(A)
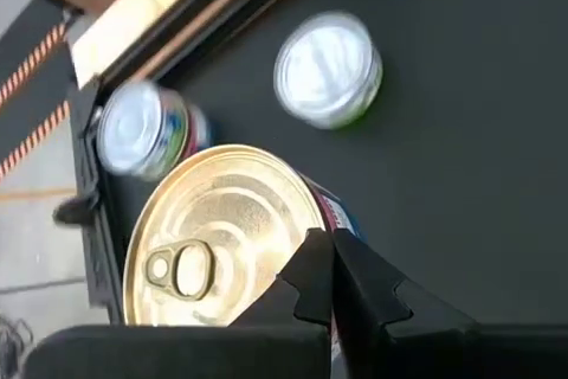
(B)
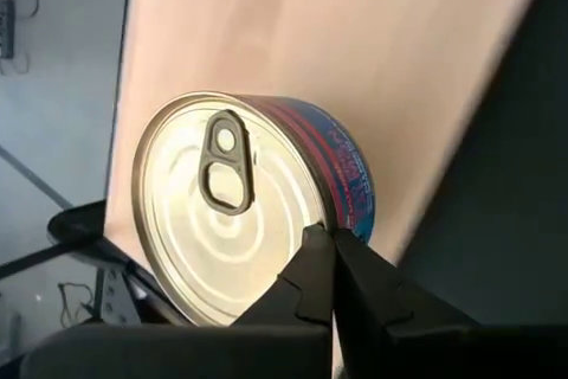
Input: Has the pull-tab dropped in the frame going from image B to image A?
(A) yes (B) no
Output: A
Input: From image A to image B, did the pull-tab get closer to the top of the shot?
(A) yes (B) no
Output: A
